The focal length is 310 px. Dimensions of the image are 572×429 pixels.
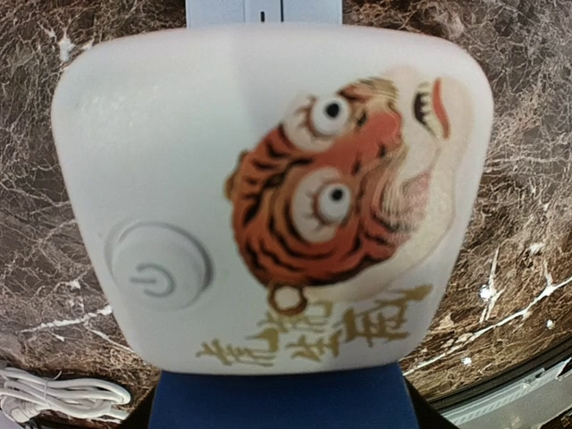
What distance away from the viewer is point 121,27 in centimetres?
9.1

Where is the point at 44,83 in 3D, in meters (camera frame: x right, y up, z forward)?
(-0.101, 0.057, 0.097)

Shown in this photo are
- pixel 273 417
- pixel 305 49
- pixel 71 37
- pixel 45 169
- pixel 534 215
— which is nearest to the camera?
pixel 305 49

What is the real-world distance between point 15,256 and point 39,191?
5.9 cm

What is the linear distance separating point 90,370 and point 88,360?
0.053ft

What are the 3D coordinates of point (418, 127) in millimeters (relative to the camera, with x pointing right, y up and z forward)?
(16, 10, 31)

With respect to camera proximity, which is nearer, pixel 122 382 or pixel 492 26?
pixel 492 26

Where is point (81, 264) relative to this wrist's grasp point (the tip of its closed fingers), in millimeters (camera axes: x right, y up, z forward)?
(-110, 27, 51)

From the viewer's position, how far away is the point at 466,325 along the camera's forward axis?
0.18 m

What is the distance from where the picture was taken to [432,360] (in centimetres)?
20.0

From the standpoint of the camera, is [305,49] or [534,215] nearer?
[305,49]

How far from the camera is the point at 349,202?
0.04 meters

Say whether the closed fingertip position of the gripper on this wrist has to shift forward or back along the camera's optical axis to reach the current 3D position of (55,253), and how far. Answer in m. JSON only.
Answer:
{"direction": "forward", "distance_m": 0.047}

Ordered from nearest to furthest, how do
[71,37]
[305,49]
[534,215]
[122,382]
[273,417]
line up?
1. [305,49]
2. [273,417]
3. [71,37]
4. [534,215]
5. [122,382]

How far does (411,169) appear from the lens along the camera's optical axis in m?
0.03

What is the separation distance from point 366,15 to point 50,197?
16.2 centimetres

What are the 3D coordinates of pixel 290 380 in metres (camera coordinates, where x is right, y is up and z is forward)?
(0.003, -0.036, 0.060)

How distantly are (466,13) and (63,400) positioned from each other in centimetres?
37.7

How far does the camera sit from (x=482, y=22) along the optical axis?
91 millimetres

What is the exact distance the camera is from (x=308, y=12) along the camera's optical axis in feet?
0.23

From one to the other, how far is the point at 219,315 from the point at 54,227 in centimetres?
14.1

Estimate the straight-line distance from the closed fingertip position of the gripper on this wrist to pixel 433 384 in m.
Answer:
0.21

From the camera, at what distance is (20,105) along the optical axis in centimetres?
10.0

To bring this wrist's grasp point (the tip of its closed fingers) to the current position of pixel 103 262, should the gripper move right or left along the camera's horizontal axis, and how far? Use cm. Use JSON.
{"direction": "left", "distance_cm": 2.7}

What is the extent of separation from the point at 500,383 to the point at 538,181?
264 mm

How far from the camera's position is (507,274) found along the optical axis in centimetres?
16.0

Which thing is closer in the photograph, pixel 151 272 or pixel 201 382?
pixel 151 272
